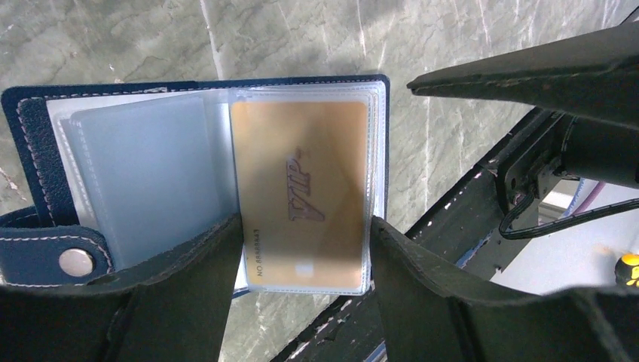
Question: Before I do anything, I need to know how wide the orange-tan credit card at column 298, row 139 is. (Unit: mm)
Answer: About 54 millimeters.

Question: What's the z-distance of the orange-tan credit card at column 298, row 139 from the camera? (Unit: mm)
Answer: About 131 millimeters.

